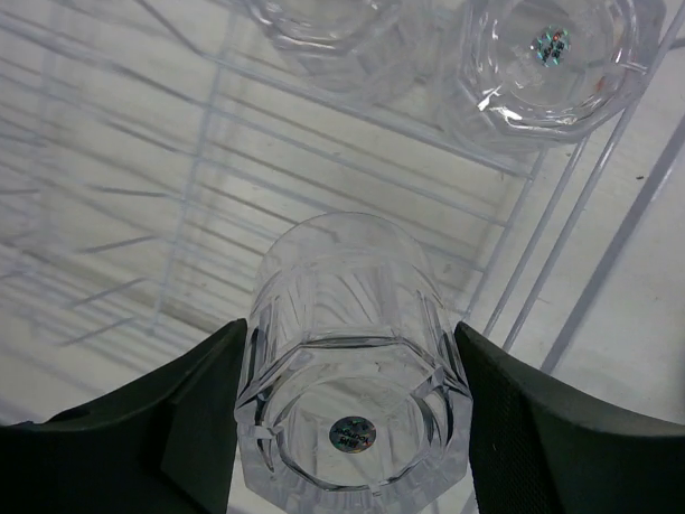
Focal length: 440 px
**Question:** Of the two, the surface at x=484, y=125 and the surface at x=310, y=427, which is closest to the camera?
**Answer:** the surface at x=310, y=427

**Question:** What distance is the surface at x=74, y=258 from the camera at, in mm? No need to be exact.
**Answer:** 333mm

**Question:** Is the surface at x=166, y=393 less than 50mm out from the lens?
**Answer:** no

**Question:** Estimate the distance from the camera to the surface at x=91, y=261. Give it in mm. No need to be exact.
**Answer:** 331mm

